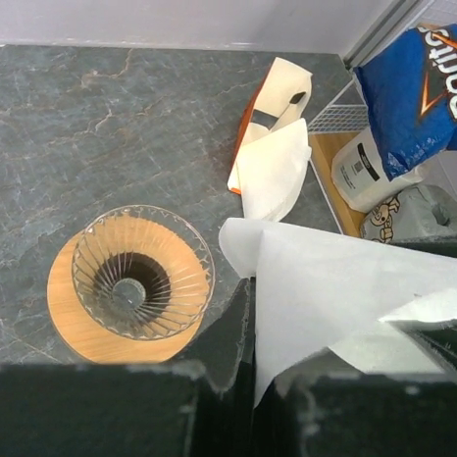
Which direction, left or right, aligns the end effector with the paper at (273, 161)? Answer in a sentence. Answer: Pretty sure it's right.
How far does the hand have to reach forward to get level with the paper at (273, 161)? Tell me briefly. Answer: Approximately 0.357 meters.
